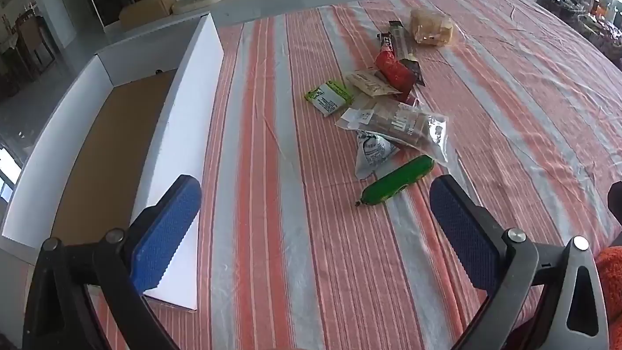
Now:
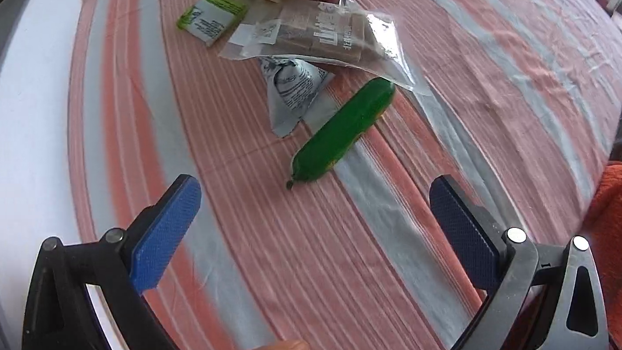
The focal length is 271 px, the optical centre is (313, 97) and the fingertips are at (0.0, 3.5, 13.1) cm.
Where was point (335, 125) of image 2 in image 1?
[392, 177]
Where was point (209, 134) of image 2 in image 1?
[316, 169]
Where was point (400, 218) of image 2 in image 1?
[417, 240]
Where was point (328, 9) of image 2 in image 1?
[404, 108]
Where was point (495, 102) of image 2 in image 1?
[506, 183]
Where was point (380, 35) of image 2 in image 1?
[433, 129]
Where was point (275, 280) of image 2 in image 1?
[331, 258]
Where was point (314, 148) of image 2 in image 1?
[376, 187]
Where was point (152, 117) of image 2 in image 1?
[279, 151]
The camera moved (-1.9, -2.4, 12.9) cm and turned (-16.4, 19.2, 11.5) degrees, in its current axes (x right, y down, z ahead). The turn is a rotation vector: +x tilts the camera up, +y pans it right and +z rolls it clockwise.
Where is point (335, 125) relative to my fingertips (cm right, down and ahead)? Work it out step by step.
Match in image 1: (392, 177)
Lens distortion: too large to triangulate
Depth ≈ 17.6 cm
Right of the camera = (x − centre x) × depth ÷ focal length = (335 − 313) × 17.6 ÷ 271 = 1.4 cm
Down from the camera = (y − centre y) × depth ÷ focal length = (125 − 97) × 17.6 ÷ 271 = 1.8 cm
From the fingertips = (right, down, depth) − fingertips = (1.4, 1.8, 17.6) − (0.0, 3.5, 13.1) = (1.4, -1.7, 4.5) cm
Between the fingers? no
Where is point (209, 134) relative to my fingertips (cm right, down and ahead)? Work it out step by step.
Match in image 1: (316, 169)
Lens distortion: small
Without the rotation = (316, 169) rotated by (16.4, -19.2, -11.5) degrees = (231, 98)
Parallax in y = 98 − 134 = -36 px
Pixels from centre = 98 − 97 = 1 px
Depth = (focal length × move down − pixels from centre × move ahead) ÷ parallax = (271 × (-2.4) − 1 × 12.9) ÷ (-36) = (-650.4 − 12.9) ÷ (-36) = -663.3 ÷ (-36) = 18.4 cm
Right of the camera ≈ -7.5 cm
Down from the camera ≈ 2.7 cm
From the fingertips = (right, down, depth) − fingertips = (-7.5, 2.7, 18.4) − (0.0, 3.5, 13.1) = (-7.5, -0.8, 5.3) cm
Between the fingers? no
